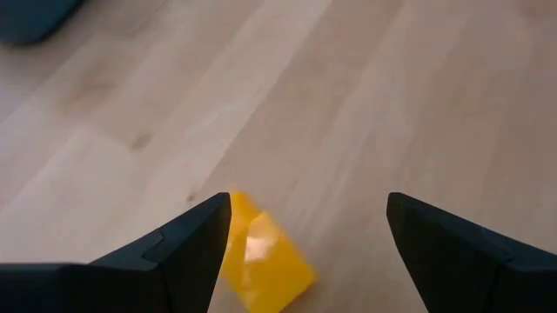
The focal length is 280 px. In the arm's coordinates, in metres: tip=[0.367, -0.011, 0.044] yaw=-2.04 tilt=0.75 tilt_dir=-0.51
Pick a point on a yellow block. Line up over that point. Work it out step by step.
Yellow block: pixel (260, 256)
Spot straight below the gripper: (296, 229)
Offset right in the picture ≈ -0.019 m
Offset up in the picture ≈ -0.015 m
Picture right, in the arm's axes = (cos(yaw), sin(yaw)) = (cos(-2.04), sin(-2.04)) = (-0.452, -0.892)
Picture up, in the arm's axes = (-sin(yaw), cos(yaw)) = (0.892, -0.452)
Move = offset right × picture right + offset up × picture up = -0.019 × (-0.452, -0.892) + (-0.015) × (0.892, -0.452) = (-0.005, 0.024) m
New position = tip + move = (0.367, -0.011) + (-0.005, 0.024) = (0.362, 0.013) m
Length of the move = √((-0.005)² + 0.024²) = 0.025 m
Lined up already (within 0.02 m)? 0.025 ≥ 0.02, so no
